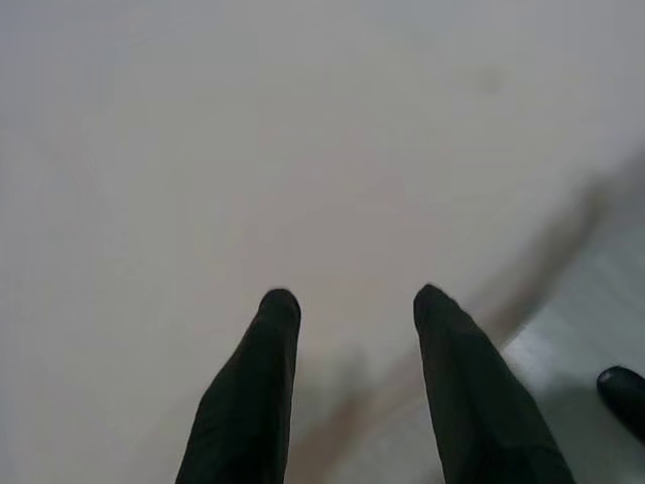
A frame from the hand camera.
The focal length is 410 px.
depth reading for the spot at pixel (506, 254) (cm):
24.5
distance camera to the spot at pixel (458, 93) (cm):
27.7
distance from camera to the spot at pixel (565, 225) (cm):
25.8
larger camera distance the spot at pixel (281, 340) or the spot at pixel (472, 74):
spot at pixel (472, 74)
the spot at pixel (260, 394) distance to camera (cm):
6.5
